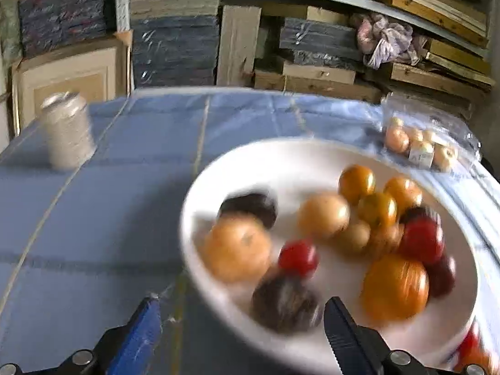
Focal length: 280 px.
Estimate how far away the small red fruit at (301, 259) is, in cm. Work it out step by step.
Real size ≈ 2.8 cm
Endpoints: (280, 252), (317, 264)
Size in pixels = √((317 - 280)² + (264 - 252)²) = 39 px
Distance from the camera = focal length · real size / size in pixels = 280 · 2.8 / 39 = 20.1 cm
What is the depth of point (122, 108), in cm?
45.1
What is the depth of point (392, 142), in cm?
38.1
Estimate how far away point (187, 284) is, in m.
0.204
